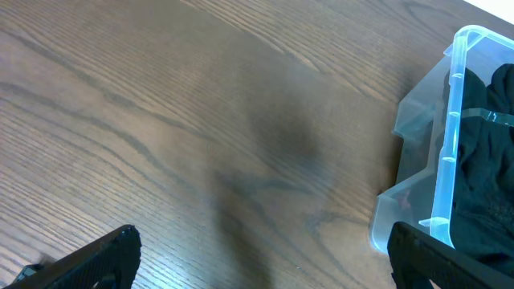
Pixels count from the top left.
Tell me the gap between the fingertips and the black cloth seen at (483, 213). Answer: 0.239 metres
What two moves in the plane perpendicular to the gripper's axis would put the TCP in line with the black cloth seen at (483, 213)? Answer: right 0.197 metres / down 0.081 metres
